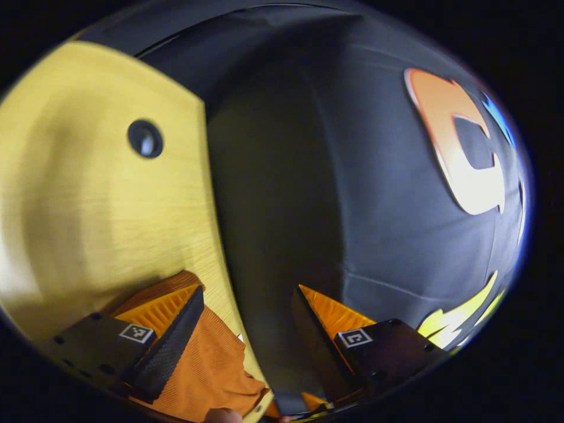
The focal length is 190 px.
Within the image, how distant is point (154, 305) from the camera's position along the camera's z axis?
0.086 metres

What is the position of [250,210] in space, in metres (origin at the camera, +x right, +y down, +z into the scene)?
(-0.042, -0.002, 0.252)

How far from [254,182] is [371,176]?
15.0 centimetres

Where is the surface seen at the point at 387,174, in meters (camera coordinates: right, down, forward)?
(0.130, -0.051, 0.201)

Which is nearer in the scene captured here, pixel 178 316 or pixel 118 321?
pixel 118 321

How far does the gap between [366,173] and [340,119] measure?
0.084 m

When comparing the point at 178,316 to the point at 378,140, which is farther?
the point at 378,140

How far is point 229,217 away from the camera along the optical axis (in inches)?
10.55

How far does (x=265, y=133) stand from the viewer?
0.230 m

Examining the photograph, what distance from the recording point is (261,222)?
249 millimetres

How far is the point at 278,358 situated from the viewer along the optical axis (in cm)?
29.3

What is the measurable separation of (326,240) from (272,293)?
0.126 m

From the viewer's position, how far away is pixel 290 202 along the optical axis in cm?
23.4

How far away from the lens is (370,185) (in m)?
0.207

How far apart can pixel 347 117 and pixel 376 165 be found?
0.078 m

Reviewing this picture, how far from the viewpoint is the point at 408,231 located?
20.1cm

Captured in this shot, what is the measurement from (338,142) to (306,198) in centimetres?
9.0

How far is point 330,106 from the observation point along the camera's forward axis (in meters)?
0.206

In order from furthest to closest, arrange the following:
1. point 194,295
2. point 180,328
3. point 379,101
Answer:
point 379,101 → point 194,295 → point 180,328

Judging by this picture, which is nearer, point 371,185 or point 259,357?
point 371,185

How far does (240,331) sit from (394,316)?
0.933 ft

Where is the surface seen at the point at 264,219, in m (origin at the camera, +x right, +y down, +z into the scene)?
(-0.023, 0.012, 0.247)

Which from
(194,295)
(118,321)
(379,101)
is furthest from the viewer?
(379,101)
